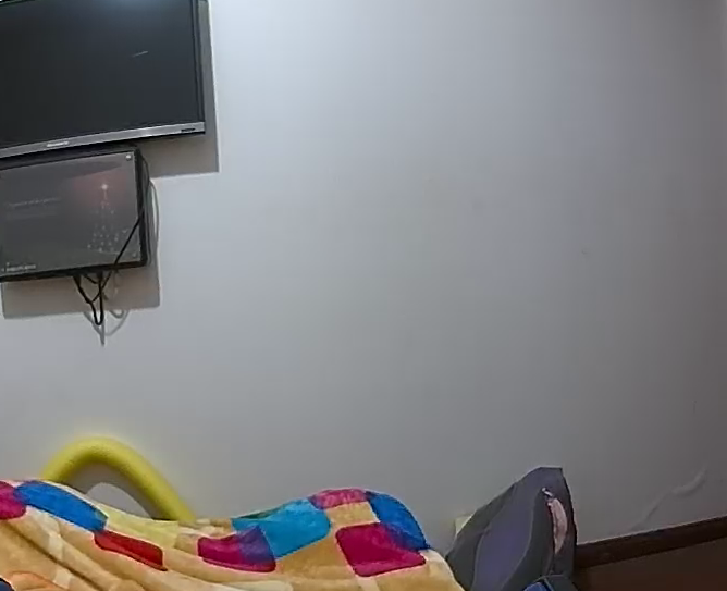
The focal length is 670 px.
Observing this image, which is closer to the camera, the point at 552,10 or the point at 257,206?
the point at 257,206

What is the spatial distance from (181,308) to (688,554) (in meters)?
1.736

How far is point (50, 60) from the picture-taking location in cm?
147.5

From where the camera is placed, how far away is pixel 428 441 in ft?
5.730

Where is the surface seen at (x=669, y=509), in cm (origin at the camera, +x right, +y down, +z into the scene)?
(100.4, 63.6, 192.2)

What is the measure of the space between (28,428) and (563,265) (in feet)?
4.893

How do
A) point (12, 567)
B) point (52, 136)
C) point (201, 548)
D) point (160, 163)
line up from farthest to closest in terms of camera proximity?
1. point (160, 163)
2. point (52, 136)
3. point (201, 548)
4. point (12, 567)

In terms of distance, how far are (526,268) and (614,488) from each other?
2.343 feet

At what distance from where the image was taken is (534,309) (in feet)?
5.873

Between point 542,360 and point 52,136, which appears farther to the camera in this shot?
point 542,360

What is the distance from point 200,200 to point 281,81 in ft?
1.220

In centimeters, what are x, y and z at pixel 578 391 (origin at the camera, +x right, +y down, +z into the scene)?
(61.3, 25.1, 182.7)

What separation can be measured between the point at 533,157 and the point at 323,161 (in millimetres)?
572

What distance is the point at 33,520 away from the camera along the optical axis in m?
0.806

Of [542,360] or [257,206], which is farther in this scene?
[542,360]

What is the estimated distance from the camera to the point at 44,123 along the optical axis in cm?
147.7

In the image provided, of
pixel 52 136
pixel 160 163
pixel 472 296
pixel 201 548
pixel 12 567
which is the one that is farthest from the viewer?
pixel 472 296

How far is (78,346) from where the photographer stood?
1.579 metres

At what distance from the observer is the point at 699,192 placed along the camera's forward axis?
6.190 feet

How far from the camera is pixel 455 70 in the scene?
5.691ft

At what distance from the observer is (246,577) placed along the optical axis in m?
0.873

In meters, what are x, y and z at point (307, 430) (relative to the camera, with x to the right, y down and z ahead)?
(-0.141, 0.343, 1.687)

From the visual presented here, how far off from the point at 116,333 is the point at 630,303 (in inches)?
55.59
